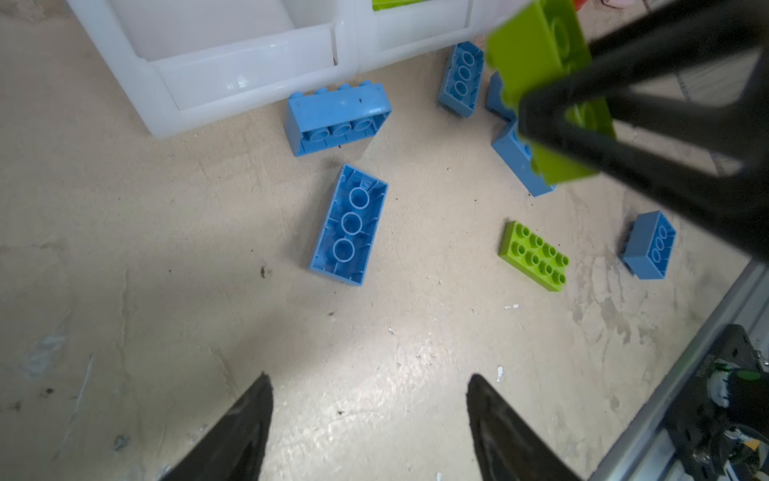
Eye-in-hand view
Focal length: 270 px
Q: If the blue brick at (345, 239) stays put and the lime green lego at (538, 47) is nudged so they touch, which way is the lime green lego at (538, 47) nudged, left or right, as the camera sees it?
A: Left
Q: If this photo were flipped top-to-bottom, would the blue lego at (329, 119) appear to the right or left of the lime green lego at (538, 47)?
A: Left
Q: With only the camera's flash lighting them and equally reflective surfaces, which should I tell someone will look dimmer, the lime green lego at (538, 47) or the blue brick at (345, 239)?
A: The blue brick
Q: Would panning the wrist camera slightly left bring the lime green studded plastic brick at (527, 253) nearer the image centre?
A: No
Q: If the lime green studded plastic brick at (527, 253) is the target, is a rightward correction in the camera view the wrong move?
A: No
